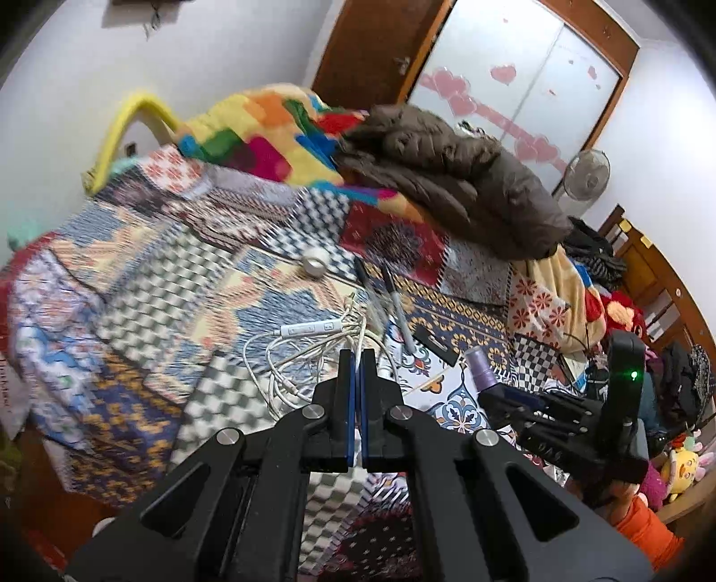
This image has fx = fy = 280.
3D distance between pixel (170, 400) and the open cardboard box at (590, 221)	not in frame
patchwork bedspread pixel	(147, 286)
